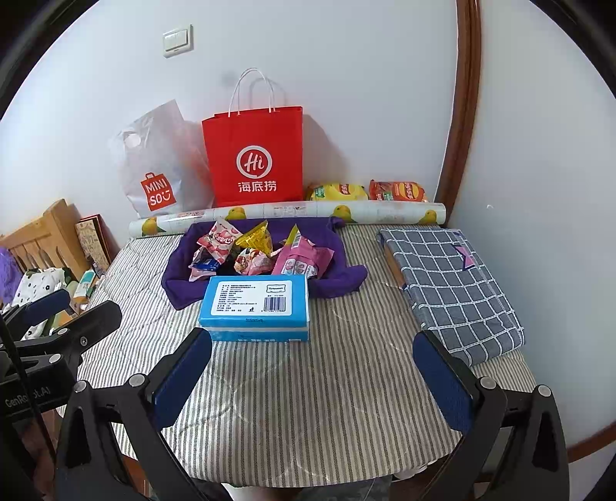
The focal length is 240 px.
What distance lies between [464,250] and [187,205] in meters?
0.680

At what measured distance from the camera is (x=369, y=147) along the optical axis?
1.997 feet

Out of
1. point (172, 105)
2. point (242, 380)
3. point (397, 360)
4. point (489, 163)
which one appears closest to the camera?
point (242, 380)

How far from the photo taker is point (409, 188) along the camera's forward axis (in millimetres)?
636

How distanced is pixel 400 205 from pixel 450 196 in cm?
26.7

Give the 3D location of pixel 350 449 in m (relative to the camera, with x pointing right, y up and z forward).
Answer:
(0.046, -0.228, 0.220)

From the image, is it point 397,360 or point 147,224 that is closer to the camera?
point 397,360

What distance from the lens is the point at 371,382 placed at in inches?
11.40

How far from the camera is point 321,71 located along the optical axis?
45.6cm

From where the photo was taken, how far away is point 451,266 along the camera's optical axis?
0.437 meters

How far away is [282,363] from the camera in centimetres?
30.9

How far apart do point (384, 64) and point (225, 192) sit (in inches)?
21.38

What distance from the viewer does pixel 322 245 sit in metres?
0.502

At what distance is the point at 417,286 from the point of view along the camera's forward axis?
37.7cm

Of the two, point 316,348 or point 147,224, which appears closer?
point 316,348

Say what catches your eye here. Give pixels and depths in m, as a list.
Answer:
- yellow chip bag (337, 191): 0.616 m
- blue tissue pack (255, 305): 0.316 m
- grey checked fabric case (450, 284): 0.399 m
- red chip bag (398, 191): 0.633 m

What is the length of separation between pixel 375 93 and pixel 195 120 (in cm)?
48.7

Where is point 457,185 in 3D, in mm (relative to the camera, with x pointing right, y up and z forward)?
(464, 247, 634)
